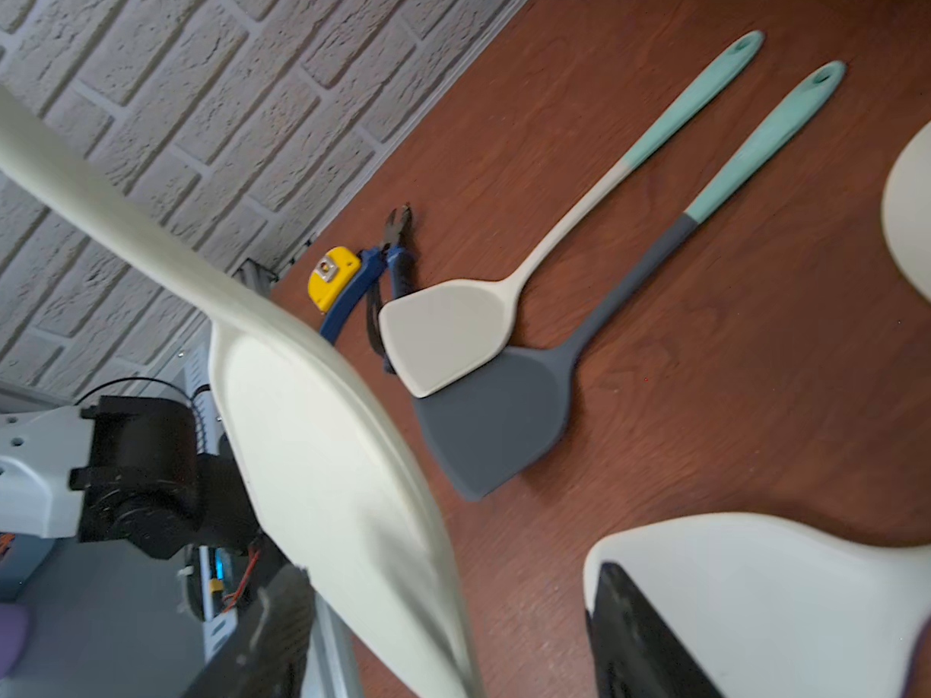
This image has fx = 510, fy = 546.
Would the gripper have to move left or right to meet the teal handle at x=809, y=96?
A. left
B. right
B

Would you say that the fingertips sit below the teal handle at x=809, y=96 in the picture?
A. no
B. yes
B

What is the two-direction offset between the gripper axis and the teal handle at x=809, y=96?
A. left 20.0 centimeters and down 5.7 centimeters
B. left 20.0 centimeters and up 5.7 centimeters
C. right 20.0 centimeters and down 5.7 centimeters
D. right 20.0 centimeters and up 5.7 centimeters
D

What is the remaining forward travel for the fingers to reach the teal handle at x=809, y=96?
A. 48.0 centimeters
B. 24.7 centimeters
B

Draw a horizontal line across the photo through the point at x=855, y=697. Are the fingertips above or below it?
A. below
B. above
B

